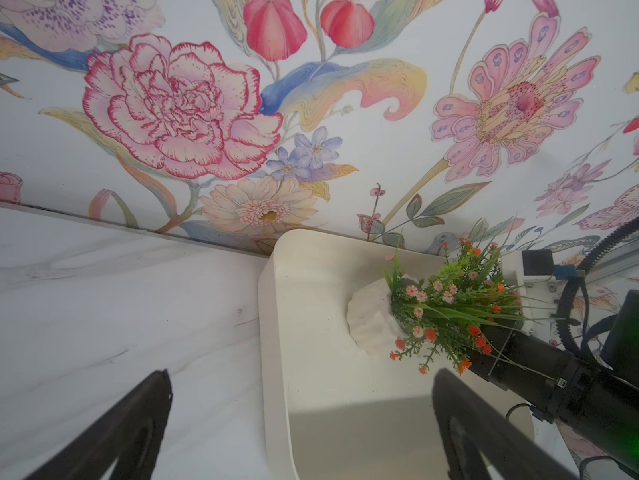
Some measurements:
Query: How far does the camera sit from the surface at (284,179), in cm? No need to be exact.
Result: Depth: 29 centimetres.
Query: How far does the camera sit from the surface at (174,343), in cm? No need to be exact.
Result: Depth: 27 centimetres.
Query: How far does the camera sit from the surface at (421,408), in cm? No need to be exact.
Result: Depth: 38 centimetres.
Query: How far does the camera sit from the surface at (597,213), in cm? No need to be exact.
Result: Depth: 43 centimetres.
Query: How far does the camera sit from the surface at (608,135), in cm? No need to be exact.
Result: Depth: 31 centimetres.
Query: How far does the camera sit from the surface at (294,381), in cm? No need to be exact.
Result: Depth: 31 centimetres.
